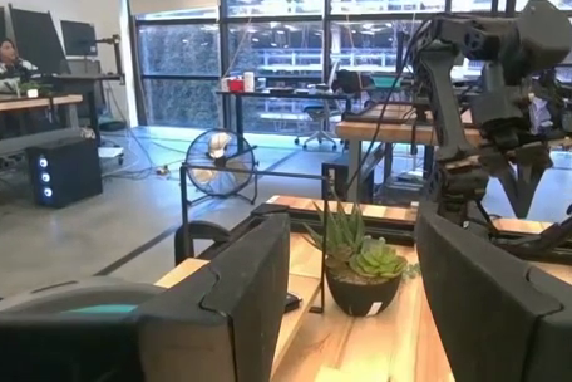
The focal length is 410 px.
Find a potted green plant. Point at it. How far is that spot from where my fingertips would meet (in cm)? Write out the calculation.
Where the fingertips would meet: pixel (361, 231), depth ≈ 11.0 cm
Potted green plant: pixel (364, 264), depth ≈ 51.0 cm
Ahead = object depth − fingertip depth = 51.0 − 11.0 = 40.0 cm
Right of the fingertips ≈ 4.1 cm
Down from the fingertips ≈ 11.2 cm
Straight-line distance = √(ahead² + right² + down²) = √(40.0² + 4.1² + 11.2²) = 41.7 cm
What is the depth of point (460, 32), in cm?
63.0
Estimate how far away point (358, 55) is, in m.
4.378
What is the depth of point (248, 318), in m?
0.065
